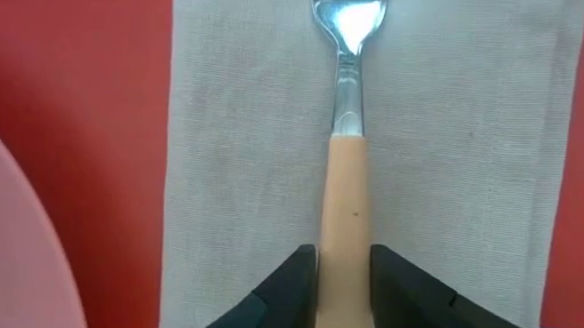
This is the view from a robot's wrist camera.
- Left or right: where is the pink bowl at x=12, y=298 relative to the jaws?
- It's left for the pink bowl.
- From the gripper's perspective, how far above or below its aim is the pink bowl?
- Approximately 18 millimeters down.
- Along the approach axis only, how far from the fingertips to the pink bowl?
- Roughly 5 millimeters.
